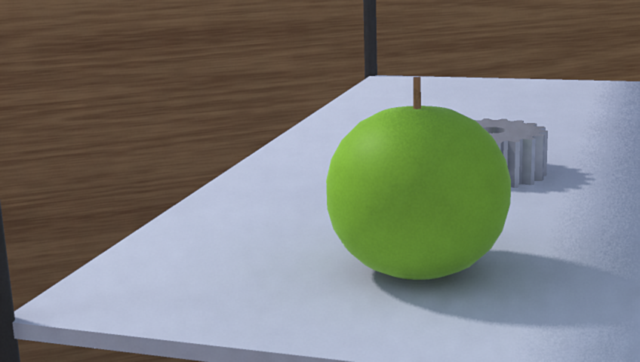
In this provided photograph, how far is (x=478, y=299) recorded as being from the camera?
313 mm

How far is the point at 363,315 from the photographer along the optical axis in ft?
1.00

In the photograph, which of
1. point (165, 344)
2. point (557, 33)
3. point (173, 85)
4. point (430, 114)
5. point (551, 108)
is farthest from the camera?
point (557, 33)

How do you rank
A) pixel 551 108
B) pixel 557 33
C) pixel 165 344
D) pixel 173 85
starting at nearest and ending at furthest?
pixel 165 344 → pixel 551 108 → pixel 173 85 → pixel 557 33

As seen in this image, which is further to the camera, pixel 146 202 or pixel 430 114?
pixel 146 202

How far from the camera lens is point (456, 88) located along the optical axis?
65.2 centimetres

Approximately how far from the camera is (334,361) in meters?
0.28

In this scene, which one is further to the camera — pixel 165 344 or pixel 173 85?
pixel 173 85

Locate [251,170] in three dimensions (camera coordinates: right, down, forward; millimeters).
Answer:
(-32, -5, 472)

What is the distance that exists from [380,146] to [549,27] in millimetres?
684

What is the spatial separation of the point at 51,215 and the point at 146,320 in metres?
0.57

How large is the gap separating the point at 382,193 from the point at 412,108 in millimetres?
36

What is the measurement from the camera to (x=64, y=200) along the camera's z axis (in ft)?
2.79

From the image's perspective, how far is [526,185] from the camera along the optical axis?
1.422 feet

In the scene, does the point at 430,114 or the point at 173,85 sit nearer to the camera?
the point at 430,114

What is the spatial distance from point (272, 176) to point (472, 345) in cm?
19.5

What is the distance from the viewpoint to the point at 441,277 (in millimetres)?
333

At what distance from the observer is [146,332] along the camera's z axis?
298 mm

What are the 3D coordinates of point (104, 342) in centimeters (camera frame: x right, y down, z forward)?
(-6.4, 4.8, 29.9)

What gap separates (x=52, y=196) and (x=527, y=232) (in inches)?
22.18

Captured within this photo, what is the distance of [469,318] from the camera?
300 mm

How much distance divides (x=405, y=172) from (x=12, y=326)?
0.426ft

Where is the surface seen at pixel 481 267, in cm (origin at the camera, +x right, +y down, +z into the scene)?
(5.5, 2.9, 34.0)
